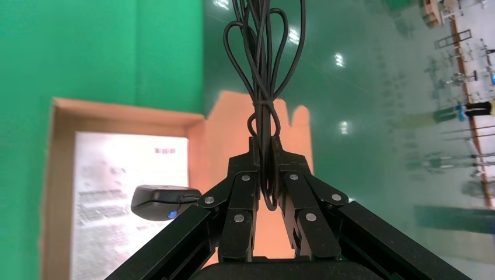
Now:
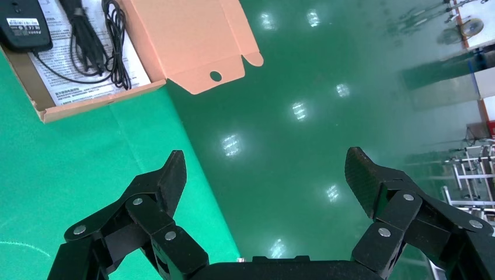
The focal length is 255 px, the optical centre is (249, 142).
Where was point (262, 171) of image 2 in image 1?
out of view
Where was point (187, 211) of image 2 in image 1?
out of view
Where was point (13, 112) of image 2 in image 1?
out of view
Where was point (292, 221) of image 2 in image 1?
out of view
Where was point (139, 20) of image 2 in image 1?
hidden
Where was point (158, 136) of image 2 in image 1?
out of view
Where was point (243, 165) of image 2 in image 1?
out of view
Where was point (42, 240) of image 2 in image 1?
out of view
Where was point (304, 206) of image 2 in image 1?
out of view
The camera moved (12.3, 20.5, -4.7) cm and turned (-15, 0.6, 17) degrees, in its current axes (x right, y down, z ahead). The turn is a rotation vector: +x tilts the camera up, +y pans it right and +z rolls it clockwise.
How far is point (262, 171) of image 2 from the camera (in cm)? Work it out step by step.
Match in image 1: out of view, so can't triangulate
Depth ≈ 60.8 cm
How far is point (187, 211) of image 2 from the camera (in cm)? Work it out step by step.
Match in image 1: out of view, so can't triangulate
Depth ≈ 46.1 cm
